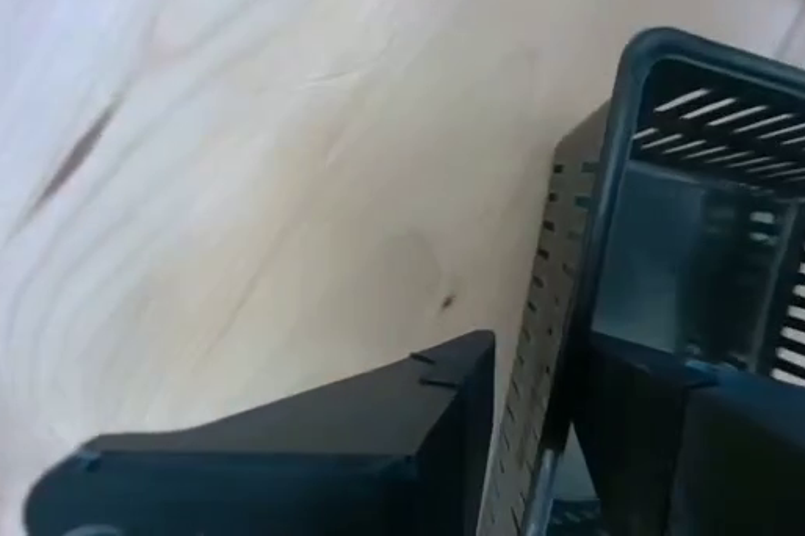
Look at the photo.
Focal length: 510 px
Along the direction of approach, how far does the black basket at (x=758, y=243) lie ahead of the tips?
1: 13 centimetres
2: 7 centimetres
2
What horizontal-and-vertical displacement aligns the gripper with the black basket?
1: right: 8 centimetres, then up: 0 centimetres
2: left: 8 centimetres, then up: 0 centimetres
1
